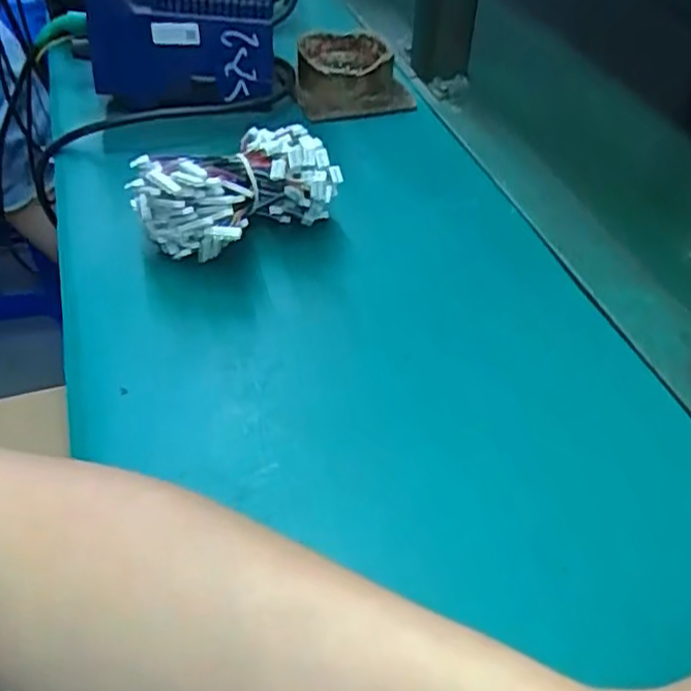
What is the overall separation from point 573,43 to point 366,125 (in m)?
0.265

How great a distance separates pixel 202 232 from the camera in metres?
0.406

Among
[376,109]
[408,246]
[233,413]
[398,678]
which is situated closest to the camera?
[398,678]

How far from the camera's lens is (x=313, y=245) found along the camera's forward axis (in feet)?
1.554

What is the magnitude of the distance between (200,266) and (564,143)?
0.460 meters

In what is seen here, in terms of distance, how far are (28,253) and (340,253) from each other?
40.08 inches

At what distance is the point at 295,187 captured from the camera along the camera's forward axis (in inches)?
16.79

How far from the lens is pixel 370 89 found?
58.7 cm

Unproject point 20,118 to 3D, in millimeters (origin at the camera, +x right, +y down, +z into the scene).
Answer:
(-409, -285, 865)

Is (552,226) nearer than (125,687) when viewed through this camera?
No

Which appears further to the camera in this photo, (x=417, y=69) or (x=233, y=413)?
(x=417, y=69)

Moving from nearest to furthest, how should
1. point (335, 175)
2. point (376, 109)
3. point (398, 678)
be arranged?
point (398, 678)
point (335, 175)
point (376, 109)

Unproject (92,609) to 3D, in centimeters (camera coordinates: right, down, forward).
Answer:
(-8.4, 8.8, 23.0)

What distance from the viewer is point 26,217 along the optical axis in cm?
104.8

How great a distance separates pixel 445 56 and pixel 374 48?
6.1cm

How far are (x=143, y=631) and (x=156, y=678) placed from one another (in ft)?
0.051

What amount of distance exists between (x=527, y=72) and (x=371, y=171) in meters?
0.269

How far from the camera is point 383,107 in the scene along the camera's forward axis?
581 millimetres

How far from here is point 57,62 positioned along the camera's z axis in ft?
2.203

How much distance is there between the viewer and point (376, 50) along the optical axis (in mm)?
592

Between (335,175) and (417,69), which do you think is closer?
(335,175)

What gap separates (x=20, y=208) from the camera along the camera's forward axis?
1024mm

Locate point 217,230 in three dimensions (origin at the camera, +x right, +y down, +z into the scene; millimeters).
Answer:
(-74, -67, 398)
